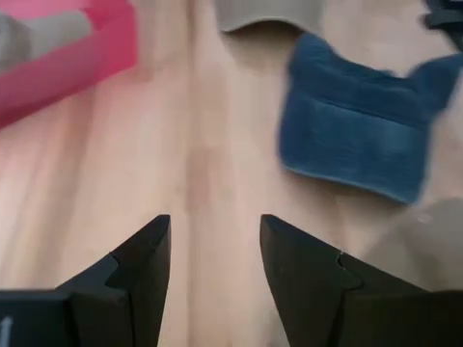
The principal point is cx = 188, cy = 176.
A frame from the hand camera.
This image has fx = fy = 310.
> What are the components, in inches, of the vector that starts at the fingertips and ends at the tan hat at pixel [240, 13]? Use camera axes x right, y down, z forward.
(2.2, -9.0, 11.4)
